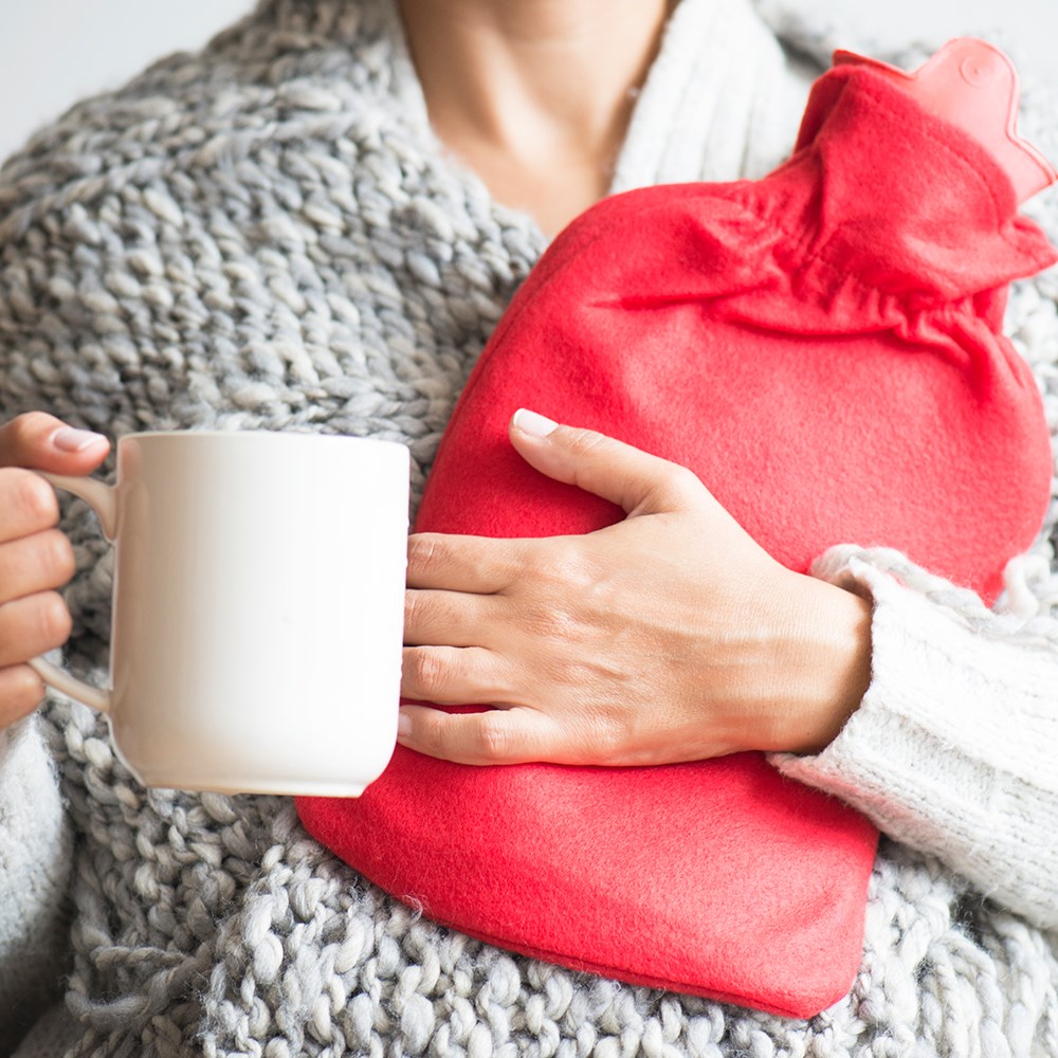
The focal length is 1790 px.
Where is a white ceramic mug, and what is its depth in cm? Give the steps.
Pixel: (252, 609)
Endpoints: (252, 790), (255, 435)
Apparent span = √((255 − 252)² + (790 − 435)²) = 355 px
Actual span ≈ 10.3 cm
Distance = focal length × actual span / apparent span = 1790 × 10.3 / 355 = 51.9 cm
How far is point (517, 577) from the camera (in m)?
0.613
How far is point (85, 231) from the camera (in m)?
0.752
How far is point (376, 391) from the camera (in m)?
0.714
